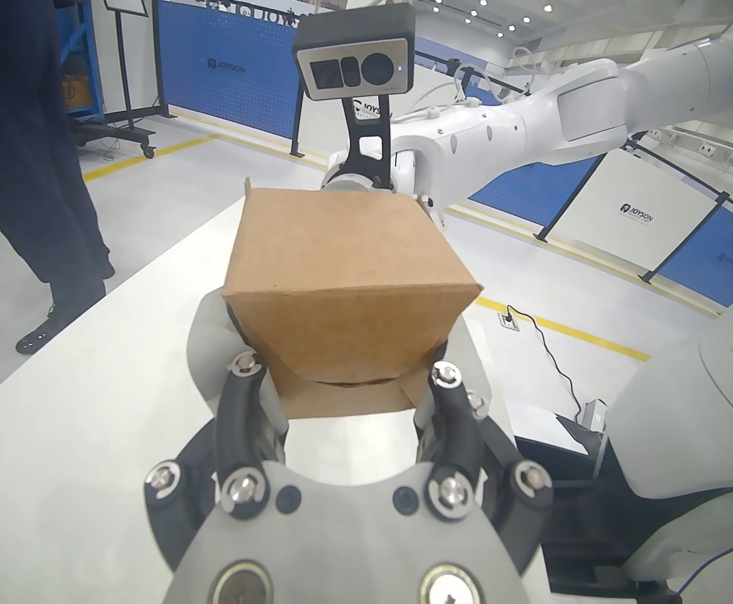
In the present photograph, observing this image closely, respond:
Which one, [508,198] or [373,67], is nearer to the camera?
[373,67]

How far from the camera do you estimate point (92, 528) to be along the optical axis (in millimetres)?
192

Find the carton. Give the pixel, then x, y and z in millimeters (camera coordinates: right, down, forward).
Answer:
(338, 252), at (-4, -18, 90)

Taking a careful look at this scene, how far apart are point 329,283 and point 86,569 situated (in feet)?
0.954

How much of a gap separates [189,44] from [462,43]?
394.2 cm

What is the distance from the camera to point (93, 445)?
0.764 feet

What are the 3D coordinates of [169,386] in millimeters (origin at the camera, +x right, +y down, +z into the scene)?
(-199, 87, 295)

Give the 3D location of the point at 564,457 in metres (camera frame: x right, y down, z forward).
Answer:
(0.546, 0.382, 0.661)

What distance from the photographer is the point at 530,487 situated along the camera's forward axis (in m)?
0.068

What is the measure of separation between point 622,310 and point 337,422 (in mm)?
3034

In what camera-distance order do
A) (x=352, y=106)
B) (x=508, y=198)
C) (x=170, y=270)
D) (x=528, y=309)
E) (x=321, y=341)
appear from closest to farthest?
(x=321, y=341) → (x=352, y=106) → (x=170, y=270) → (x=528, y=309) → (x=508, y=198)

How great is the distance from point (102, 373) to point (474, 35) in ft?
19.741

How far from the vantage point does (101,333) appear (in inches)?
12.31

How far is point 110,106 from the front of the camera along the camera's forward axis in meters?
2.203

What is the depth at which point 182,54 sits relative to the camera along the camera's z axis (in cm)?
250.7

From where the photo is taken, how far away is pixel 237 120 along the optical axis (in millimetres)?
2834

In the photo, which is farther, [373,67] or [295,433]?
[295,433]

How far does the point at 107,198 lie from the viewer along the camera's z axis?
1572 mm
